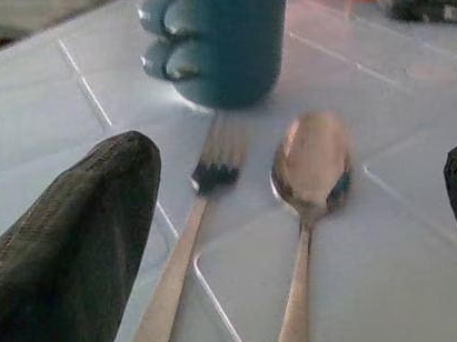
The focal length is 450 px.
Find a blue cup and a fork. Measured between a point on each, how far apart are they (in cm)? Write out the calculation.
Blue cup: at (214, 10), depth ~ 24.9 cm
Fork: at (221, 158), depth ~ 23.9 cm
Difference in the image plane ~ 8.1 cm
Depth difference = 24.9 - 23.9 = 1.0 cm
Straight-line distance = sqrt(difference in the image plane**2 + depth difference**2) = sqrt(8.1**2 + 1.0**2) = 8.2 cm
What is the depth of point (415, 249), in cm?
18.8
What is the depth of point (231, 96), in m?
0.283
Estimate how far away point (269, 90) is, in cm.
29.6
